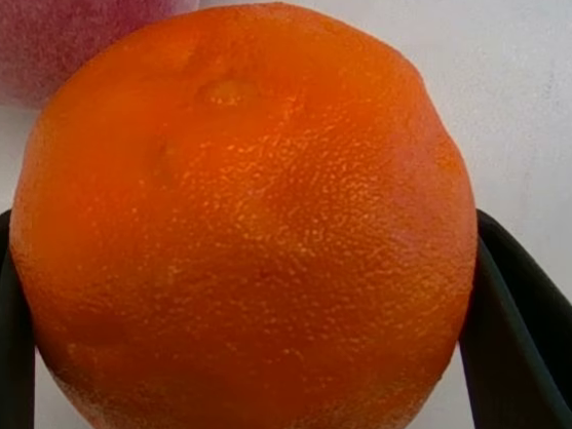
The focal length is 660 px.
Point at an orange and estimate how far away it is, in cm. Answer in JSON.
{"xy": [244, 217], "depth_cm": 7.8}
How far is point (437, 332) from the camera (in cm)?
8.9
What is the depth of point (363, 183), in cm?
8.0
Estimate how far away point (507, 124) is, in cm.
15.7
